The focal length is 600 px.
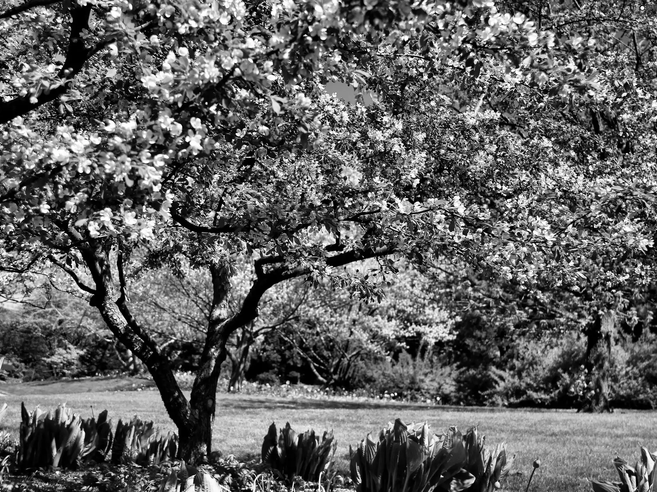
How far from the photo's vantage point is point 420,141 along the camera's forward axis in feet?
16.8

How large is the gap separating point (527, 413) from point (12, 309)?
25947 millimetres

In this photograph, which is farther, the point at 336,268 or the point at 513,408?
the point at 513,408

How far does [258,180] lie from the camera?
444cm

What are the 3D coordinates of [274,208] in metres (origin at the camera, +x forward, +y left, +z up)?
(3.55, 0.32, 0.22)

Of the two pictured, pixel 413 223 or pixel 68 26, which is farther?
pixel 68 26

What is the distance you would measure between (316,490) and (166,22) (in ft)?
10.3

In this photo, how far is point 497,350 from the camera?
77.9ft

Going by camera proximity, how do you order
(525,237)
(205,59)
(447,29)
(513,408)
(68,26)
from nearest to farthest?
1. (205,59)
2. (447,29)
3. (525,237)
4. (68,26)
5. (513,408)

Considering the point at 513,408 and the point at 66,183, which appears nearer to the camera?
the point at 66,183

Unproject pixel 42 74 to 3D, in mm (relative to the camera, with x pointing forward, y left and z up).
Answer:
(2638, 1255, 753)

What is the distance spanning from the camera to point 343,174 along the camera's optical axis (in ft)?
9.51

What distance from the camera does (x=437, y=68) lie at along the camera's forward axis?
4338 mm

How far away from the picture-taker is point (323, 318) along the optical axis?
835 inches

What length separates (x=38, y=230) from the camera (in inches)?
115

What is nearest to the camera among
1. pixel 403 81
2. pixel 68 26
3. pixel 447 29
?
pixel 447 29

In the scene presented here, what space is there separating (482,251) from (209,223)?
6.25 ft

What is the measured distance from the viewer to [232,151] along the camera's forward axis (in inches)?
163

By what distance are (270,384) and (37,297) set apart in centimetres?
1175

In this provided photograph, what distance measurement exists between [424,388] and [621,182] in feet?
52.9

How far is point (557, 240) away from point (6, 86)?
3.18 metres

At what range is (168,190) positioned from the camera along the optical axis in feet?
9.64

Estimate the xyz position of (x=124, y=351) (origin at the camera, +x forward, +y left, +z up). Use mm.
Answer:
(30644, 10444, -5402)
